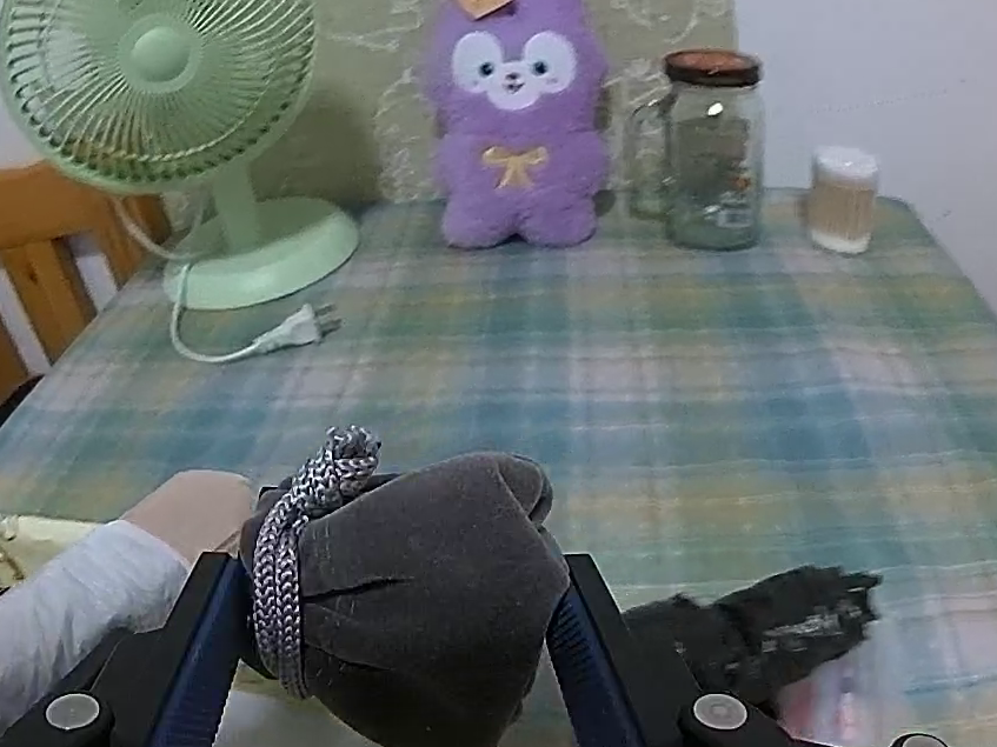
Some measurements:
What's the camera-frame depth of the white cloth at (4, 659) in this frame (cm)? 10.2 cm
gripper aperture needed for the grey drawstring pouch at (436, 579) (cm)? 4.1 cm
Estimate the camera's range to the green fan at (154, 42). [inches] 15.3 in
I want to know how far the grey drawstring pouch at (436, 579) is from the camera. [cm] 10.2 cm
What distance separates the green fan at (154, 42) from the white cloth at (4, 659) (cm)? 39.3 cm
